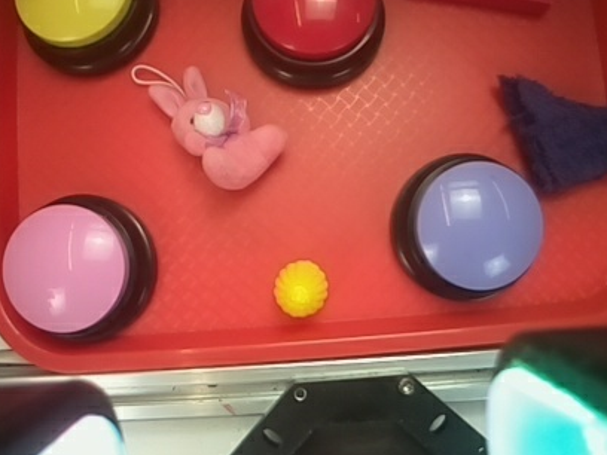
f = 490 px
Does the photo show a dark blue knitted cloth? yes
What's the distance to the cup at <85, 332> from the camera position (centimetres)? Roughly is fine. No cup in view, so I can't say.
